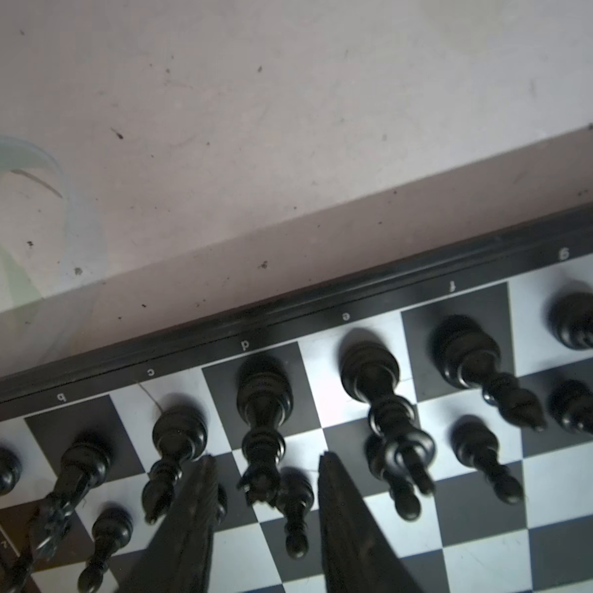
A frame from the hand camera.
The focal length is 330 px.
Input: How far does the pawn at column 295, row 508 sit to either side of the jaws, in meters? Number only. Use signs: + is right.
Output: +0.011
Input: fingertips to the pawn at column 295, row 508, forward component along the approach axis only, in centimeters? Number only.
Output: 1.4
